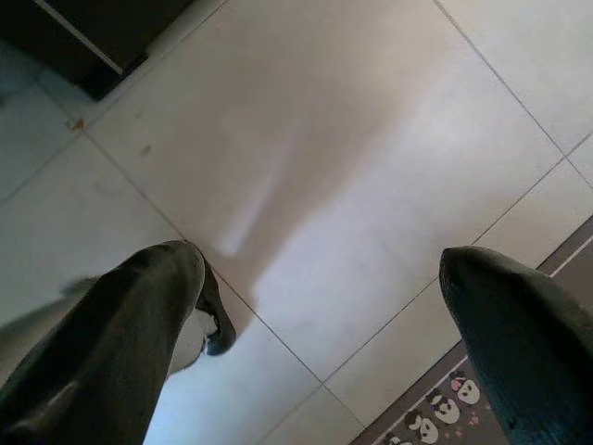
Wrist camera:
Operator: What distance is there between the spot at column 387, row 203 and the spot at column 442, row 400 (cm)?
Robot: Approx. 36.0 cm
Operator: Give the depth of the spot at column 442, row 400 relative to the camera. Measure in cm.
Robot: Approx. 66.0 cm
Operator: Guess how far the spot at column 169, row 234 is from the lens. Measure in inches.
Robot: Approx. 25.3 in
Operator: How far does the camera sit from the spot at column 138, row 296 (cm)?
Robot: Approx. 7.0 cm
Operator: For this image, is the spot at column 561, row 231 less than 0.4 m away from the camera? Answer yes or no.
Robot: No
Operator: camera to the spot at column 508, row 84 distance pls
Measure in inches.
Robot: Approx. 27.2 in
